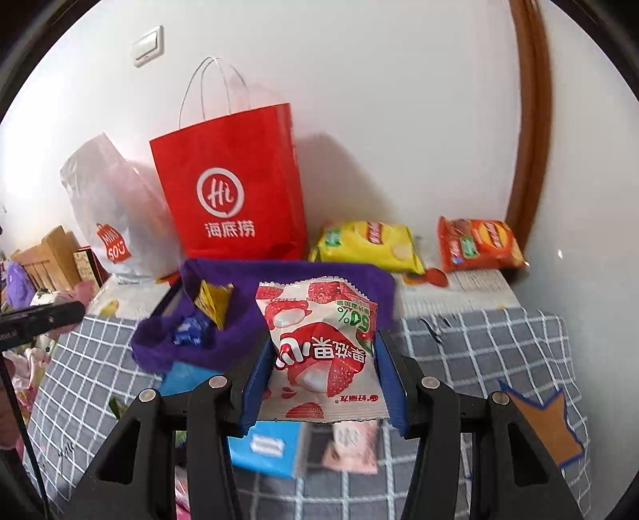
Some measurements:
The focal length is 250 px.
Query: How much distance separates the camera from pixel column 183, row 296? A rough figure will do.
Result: Roughly 37 centimeters from the viewpoint.
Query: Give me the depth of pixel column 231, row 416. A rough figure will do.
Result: I'd estimate 6 centimeters.
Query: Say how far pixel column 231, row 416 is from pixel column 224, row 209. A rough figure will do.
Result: They're about 35 centimeters apart.
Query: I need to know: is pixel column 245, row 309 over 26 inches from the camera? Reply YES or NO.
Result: NO
